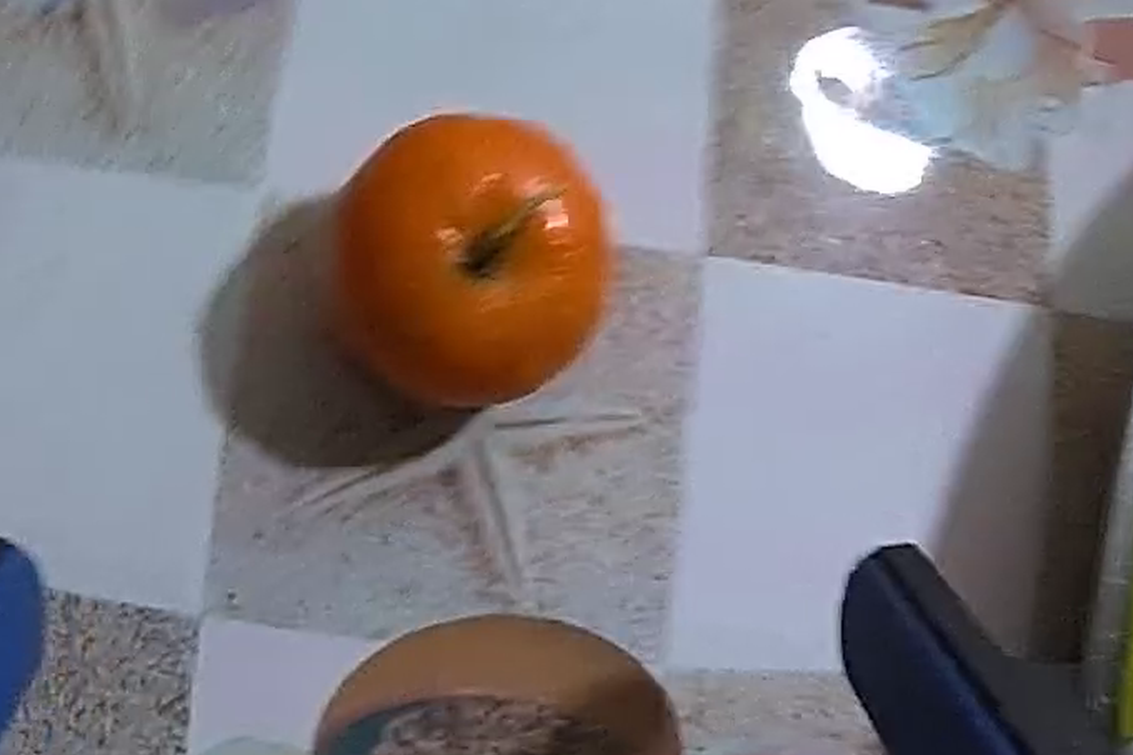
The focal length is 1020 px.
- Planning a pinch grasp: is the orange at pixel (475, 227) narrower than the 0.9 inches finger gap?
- No.
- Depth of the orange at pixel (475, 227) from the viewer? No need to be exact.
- About 5 inches.
